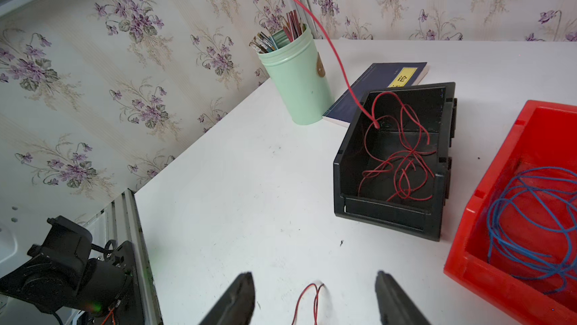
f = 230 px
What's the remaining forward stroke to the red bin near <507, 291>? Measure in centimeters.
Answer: 5.3 centimeters
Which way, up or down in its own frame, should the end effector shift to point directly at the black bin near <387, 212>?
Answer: Down
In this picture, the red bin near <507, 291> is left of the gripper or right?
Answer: Right
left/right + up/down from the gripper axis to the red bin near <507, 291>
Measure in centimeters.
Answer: 15.5 centimeters right, 8.0 centimeters down
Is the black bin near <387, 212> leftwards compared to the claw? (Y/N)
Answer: N
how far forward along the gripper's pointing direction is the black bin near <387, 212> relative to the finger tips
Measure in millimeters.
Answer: 141 millimeters
